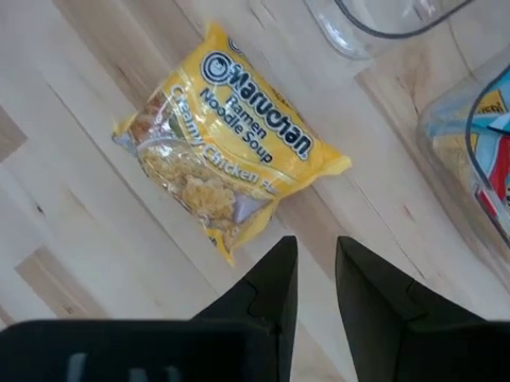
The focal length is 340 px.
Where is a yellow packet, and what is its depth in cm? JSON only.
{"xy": [224, 146], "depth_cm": 24.8}
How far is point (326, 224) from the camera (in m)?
0.290
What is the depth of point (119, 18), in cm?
26.4
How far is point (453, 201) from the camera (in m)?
0.284
